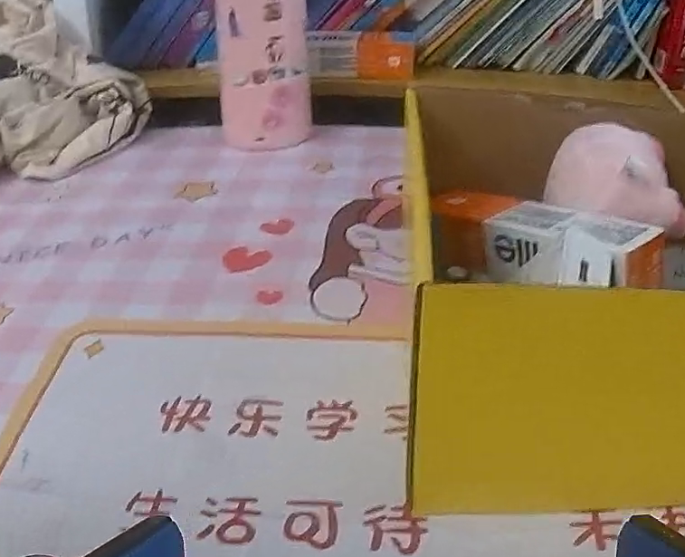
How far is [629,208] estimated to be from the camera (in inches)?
13.18

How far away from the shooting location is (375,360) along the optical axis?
1.209 feet

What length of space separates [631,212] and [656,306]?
140 millimetres

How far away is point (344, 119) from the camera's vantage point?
0.71 metres

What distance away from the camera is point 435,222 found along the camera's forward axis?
1.293 ft

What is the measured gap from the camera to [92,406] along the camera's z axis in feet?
1.13

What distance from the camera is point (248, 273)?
1.471 ft

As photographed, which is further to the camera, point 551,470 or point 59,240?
point 59,240

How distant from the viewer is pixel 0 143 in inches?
24.03

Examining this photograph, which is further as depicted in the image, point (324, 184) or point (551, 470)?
point (324, 184)

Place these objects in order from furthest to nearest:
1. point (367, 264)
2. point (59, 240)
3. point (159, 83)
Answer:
point (159, 83), point (59, 240), point (367, 264)

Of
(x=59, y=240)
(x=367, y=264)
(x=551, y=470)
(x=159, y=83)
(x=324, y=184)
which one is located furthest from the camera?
(x=159, y=83)

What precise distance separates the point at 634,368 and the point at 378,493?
128 mm

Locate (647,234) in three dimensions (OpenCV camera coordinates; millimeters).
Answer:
(149, -25, 309)

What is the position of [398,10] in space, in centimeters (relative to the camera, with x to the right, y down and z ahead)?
(5.7, -29.6, 70.1)

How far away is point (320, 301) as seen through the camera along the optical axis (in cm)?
41.9

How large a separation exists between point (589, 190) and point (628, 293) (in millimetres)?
153

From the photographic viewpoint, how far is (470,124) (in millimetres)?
401

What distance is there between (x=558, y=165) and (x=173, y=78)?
49.5 cm

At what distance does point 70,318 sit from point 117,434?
120mm

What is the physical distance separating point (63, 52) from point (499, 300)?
0.61m

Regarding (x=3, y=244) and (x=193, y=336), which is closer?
(x=193, y=336)

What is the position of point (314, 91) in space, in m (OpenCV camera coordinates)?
(-0.031, -0.196, 0.688)
